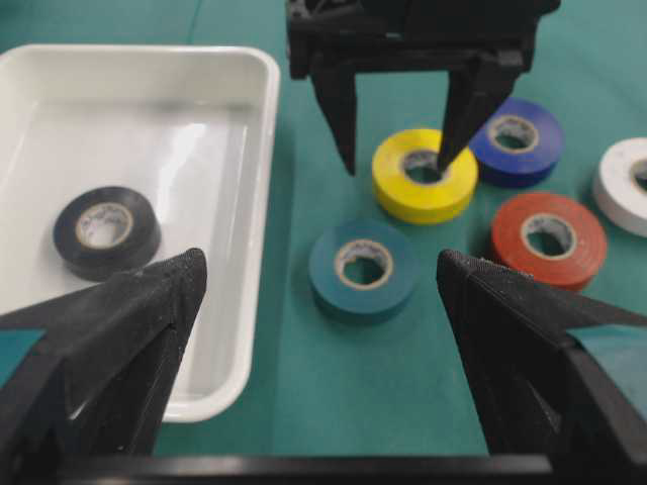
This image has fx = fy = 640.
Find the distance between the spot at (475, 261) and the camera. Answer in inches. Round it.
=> around 6 inches
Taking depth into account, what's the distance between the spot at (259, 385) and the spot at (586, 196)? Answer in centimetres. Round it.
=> around 28 centimetres
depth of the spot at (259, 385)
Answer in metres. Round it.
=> around 0.40 metres
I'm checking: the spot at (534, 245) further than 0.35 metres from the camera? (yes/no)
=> yes
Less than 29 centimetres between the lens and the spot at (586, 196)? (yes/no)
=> no
